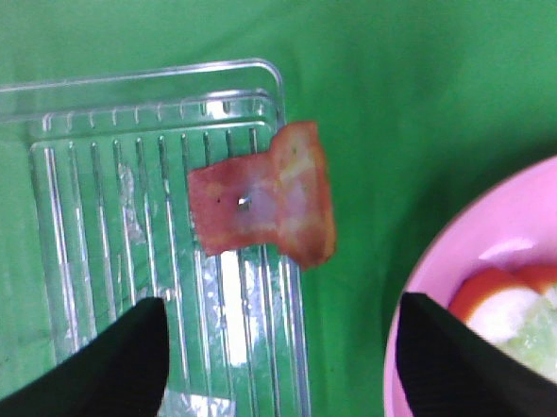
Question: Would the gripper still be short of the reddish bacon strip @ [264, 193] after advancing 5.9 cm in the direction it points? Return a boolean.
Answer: True

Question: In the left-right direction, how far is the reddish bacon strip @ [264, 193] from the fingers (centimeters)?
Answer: Left: 0.6 cm

